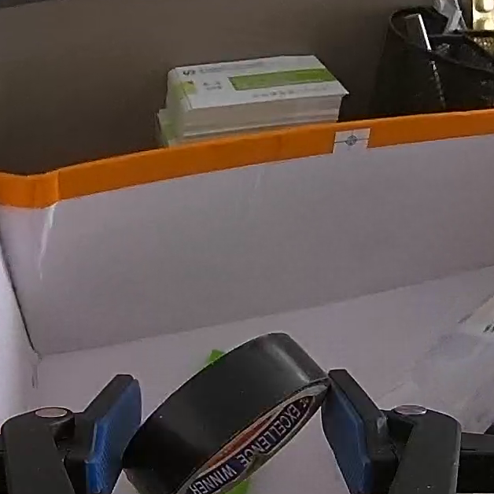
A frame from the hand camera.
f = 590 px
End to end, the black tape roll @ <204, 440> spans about 0.047 meters.
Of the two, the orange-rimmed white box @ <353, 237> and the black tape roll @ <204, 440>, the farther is the orange-rimmed white box.
